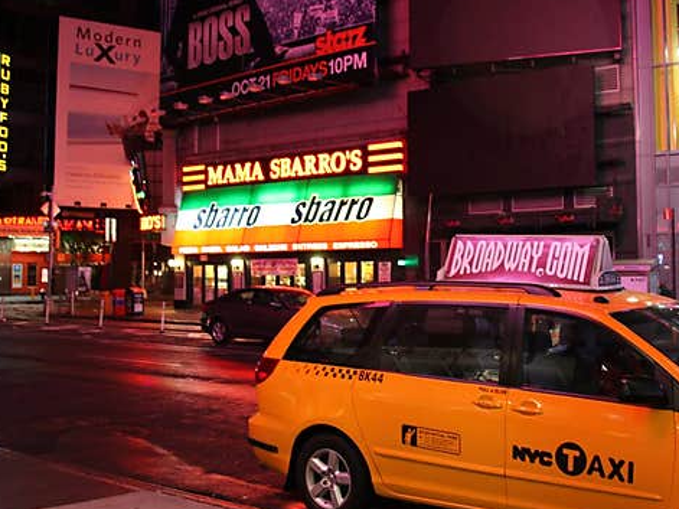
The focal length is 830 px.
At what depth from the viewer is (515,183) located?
94.3 feet

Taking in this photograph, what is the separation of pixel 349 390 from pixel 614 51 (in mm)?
24339

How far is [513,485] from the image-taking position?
5.32 m

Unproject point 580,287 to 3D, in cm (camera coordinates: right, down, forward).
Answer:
(172, 24, 581)

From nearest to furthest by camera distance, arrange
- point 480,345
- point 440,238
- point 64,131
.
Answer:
point 480,345 → point 440,238 → point 64,131

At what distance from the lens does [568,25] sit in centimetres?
2788

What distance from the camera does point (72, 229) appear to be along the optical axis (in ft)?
182

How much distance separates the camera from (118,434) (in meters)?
10.2

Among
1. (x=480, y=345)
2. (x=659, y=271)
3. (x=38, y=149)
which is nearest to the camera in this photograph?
(x=480, y=345)

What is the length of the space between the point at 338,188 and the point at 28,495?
27533mm

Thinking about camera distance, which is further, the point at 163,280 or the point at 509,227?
the point at 163,280

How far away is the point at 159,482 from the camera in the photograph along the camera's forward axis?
7.85 m

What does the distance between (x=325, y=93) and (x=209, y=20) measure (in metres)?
8.51

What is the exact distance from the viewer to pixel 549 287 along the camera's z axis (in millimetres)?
5767

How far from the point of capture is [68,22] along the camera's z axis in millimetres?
50758

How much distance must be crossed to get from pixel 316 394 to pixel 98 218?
52080 millimetres

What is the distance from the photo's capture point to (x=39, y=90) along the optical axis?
62.8 meters

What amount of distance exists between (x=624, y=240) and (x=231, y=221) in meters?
17.9

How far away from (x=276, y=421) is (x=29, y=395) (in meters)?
7.97

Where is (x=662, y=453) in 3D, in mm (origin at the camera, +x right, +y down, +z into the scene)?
(1870, 1154, 4670)

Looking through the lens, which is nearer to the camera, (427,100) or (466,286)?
(466,286)

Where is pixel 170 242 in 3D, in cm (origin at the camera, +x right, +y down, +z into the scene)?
(-815, -55, 4167)
